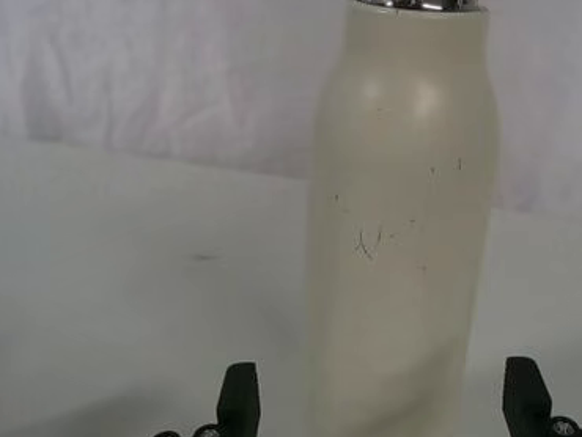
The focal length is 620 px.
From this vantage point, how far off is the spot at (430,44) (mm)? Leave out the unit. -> 177
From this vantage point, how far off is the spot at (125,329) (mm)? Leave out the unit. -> 381
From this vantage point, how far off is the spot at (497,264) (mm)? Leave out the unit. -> 462
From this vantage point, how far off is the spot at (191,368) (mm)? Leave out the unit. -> 349
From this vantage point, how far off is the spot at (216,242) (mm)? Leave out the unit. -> 479
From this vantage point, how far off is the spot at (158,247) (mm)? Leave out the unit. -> 471
